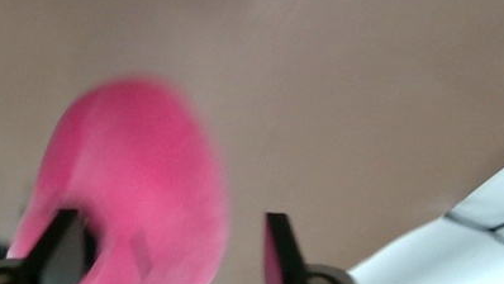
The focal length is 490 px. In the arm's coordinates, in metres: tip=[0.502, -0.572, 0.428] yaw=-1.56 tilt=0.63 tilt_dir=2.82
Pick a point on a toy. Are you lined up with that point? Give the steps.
Toy: at (142, 185)
Where the gripper would land if lowered vertically: (181, 224)
Offset right in the picture ≈ -0.015 m
Offset up in the picture ≈ 0.011 m
Picture right, in the arm's axes = (cos(yaw), sin(yaw)) = (cos(-1.56), sin(-1.56)) = (0.011, -1.000)
Picture up, in the arm's axes = (-sin(yaw), cos(yaw)) = (1.000, 0.011)
Move = offset right × picture right + offset up × picture up = -0.015 × (0.011, -1.000) + 0.011 × (1.000, 0.011) = (0.011, 0.015) m
New position = tip + move = (0.502, -0.572) + (0.011, 0.015) = (0.513, -0.557) m
Length of the move = √(0.011² + 0.015²) = 0.019 m
Lined up (within 0.02 m)? 0.019 < 0.02, so yes
